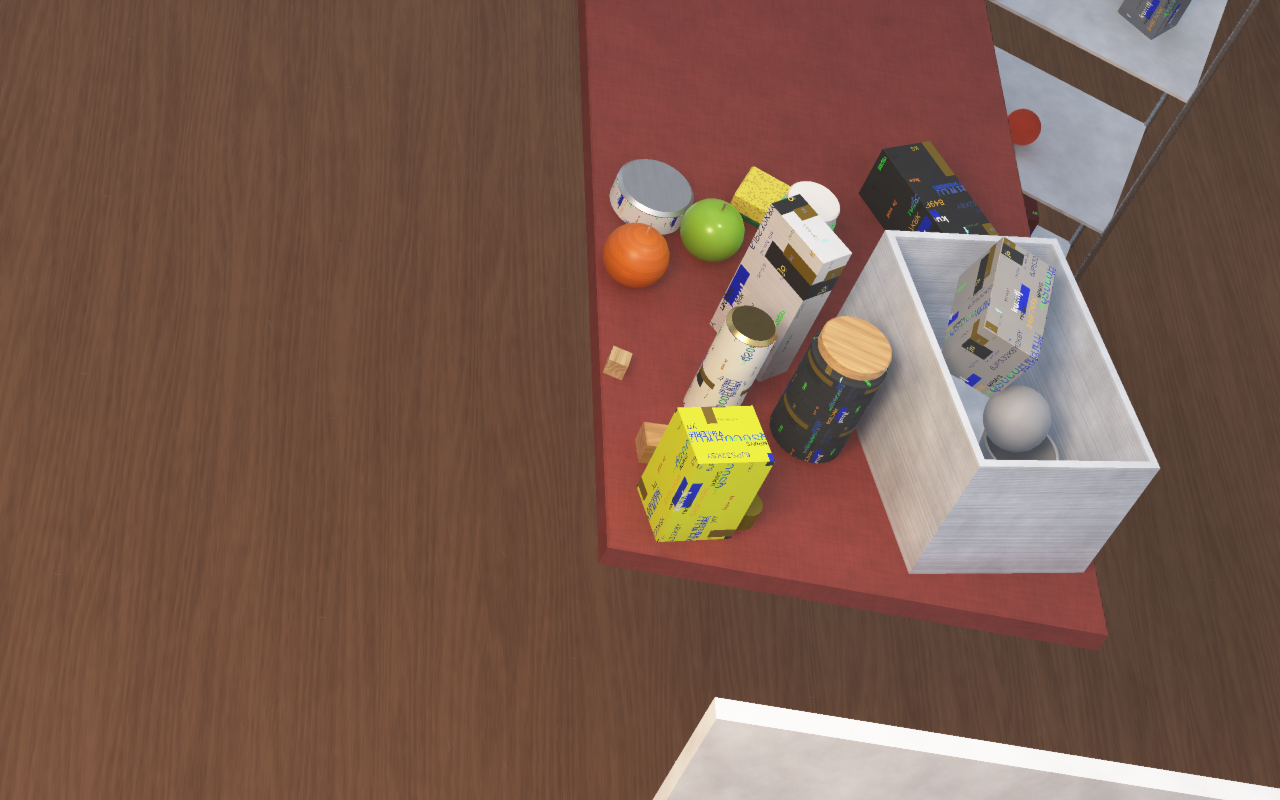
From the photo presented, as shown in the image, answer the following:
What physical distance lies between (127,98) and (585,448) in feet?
2.875

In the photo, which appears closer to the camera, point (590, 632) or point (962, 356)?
point (962, 356)

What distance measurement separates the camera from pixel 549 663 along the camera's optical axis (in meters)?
3.518

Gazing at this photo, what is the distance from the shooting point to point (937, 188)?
2869 mm

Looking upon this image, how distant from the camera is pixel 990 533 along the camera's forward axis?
2561 millimetres

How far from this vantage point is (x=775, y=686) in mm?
3618

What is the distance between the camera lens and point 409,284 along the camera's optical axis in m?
3.890

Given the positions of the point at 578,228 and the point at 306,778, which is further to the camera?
the point at 578,228

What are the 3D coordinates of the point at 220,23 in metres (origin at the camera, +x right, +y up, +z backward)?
(-0.654, 0.587, -4.125)

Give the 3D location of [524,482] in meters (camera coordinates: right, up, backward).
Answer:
(-0.162, -0.116, -3.711)

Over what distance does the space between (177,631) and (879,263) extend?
117.0 centimetres

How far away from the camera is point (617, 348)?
2625mm

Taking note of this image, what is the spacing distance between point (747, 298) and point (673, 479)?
0.902 ft

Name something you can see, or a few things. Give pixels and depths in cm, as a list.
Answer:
- jar [831,389]: 255.5 cm
- ball [1017,418]: 258.2 cm

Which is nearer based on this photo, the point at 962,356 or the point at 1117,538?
the point at 962,356

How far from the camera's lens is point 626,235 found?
2.680 m

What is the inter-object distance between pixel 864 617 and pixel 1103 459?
1171 millimetres

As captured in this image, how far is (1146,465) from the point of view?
8.330 feet
